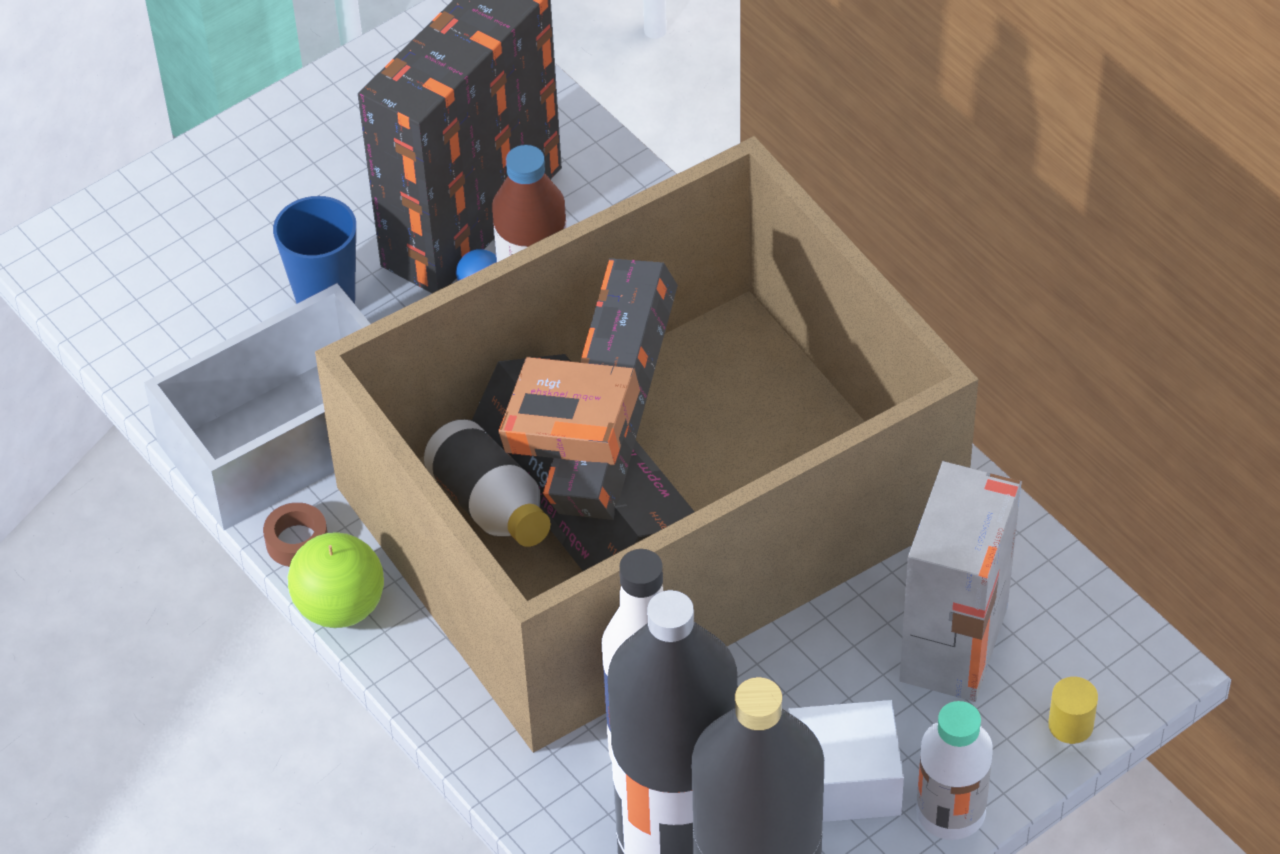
The box at pixel x=959, y=580 is at a depth of 2.33 m.
As the crow flies, the bin at pixel x=253, y=409 to the box at pixel x=959, y=580 is 0.63 m.
The photo places the bin at pixel x=253, y=409 at a depth of 2.63 m.
The photo places the spot at pixel x=1041, y=772 at a depth of 2.40 m.
From the viewpoint of this photo, the spot at pixel x=589, y=336 is 2.49 m away.
The cylinder at pixel x=1073, y=710 sits 2.39 m from the camera.
